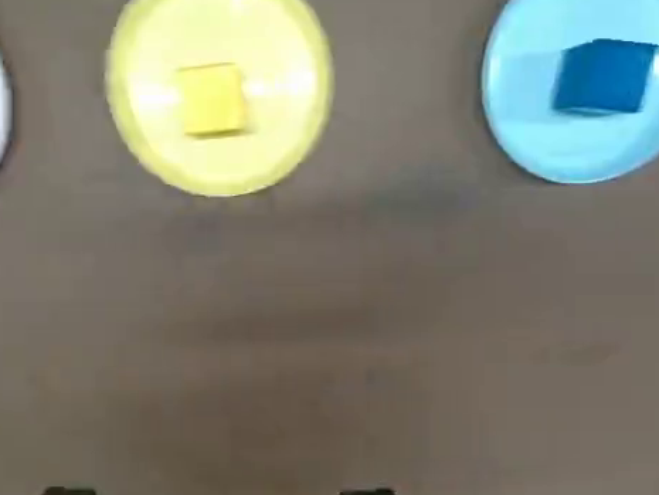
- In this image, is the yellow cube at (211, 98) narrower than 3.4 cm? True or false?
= false
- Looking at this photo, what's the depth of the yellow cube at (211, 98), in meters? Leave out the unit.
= 0.430
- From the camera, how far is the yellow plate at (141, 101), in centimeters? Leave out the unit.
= 47.3
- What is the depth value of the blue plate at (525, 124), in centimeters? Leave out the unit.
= 48.0
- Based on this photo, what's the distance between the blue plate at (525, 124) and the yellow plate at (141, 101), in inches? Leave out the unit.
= 13.3
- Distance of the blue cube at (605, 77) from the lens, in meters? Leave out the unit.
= 0.431
